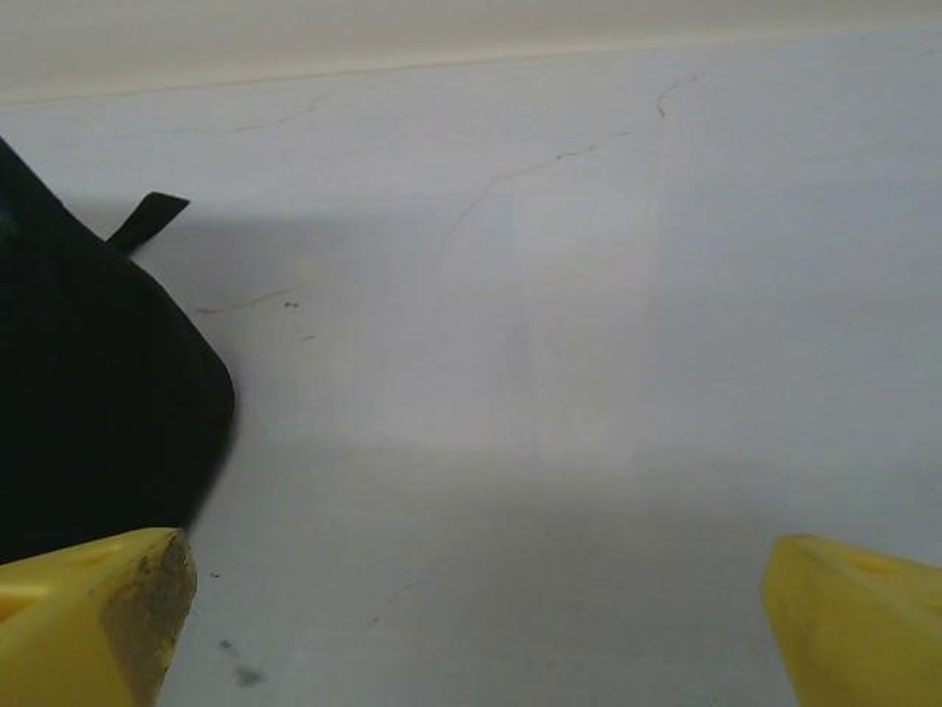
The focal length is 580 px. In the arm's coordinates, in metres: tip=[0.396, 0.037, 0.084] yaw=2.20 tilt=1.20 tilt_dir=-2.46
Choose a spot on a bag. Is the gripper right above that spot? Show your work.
Bag: pixel (119, 398)
Where the gripper would land: (513, 669)
Gap right in the picture ~ -0.101 m
Gap up in the picture ~ 0.058 m
Picture right, in the arm's axes = (cos(yaw), sin(yaw)) = (cos(2.20), sin(2.20)) = (-0.589, 0.808)
Picture up, in the arm's axes = (-sin(yaw), cos(yaw)) = (-0.808, -0.589)
Move = gap right * picture right + gap up * picture up = -0.101 * (-0.589, 0.808) + 0.058 * (-0.808, -0.589) = (0.013, -0.116) m
Target = tip + move = (0.396, 0.037) + (0.013, -0.116) = (0.409, -0.079) m
Length of the move = sqrt(0.013**2 + (-0.116)**2) = 0.117 m
Lined up (within 0.02 m)? 0.117 >= 0.02, so no
